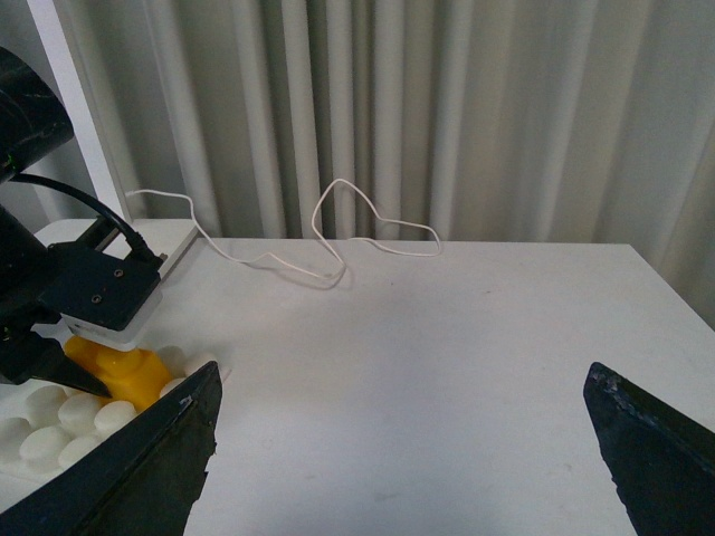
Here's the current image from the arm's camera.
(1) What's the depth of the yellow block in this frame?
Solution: Maybe 31.0 cm.
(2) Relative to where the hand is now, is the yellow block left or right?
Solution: left
